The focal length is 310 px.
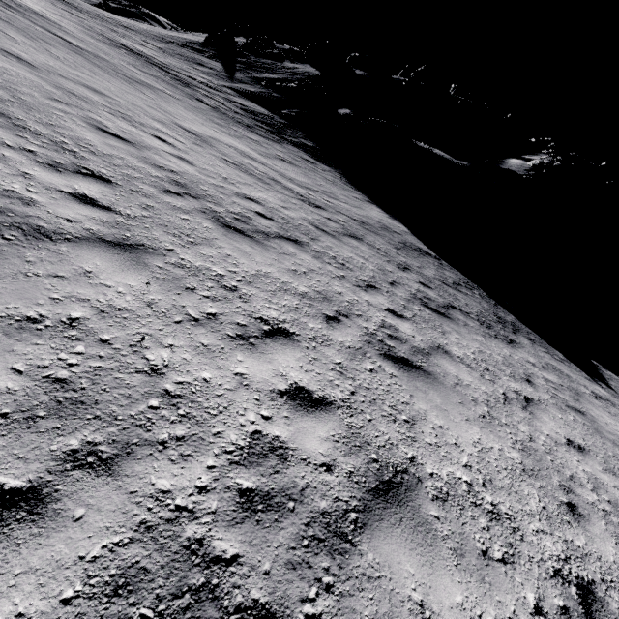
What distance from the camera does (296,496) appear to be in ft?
7.85

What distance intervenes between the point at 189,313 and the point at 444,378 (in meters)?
4.36

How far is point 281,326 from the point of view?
4.25m

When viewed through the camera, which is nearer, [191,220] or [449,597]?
[449,597]

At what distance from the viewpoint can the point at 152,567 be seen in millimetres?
1676

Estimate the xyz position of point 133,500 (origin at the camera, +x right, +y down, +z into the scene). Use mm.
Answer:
(-1061, 1155, 1871)

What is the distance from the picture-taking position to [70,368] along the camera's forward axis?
233 cm

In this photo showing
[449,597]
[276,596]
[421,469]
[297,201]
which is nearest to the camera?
[276,596]

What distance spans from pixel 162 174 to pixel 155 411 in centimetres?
608

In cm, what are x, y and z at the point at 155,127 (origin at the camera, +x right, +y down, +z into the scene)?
(-486, -574, 975)

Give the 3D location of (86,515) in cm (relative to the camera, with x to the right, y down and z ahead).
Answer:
(-123, 114, 171)

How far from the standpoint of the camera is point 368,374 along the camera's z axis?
171 inches

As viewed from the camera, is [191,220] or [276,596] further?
[191,220]

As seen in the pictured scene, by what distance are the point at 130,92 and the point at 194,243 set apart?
1138 cm

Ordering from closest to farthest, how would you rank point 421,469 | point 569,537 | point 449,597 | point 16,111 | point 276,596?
point 276,596 < point 449,597 < point 421,469 < point 569,537 < point 16,111

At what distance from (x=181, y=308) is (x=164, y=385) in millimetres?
1147

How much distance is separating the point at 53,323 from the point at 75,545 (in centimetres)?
172

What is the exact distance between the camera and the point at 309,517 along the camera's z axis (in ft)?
7.59

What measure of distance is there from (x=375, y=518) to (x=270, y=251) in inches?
191

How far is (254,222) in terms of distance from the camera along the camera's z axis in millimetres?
7191

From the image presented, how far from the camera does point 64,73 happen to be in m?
9.40

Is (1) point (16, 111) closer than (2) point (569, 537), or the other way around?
(2) point (569, 537)

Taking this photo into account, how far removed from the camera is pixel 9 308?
2473mm
